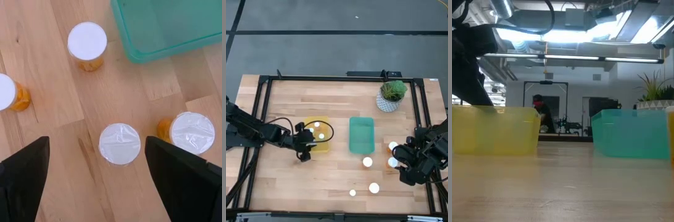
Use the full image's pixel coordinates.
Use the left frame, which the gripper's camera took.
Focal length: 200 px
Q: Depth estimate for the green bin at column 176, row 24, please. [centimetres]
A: 29.8
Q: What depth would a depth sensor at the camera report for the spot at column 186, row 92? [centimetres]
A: 29.1
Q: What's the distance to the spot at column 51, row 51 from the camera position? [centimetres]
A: 28.4
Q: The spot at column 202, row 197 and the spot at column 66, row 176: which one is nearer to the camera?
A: spot at column 202, row 197
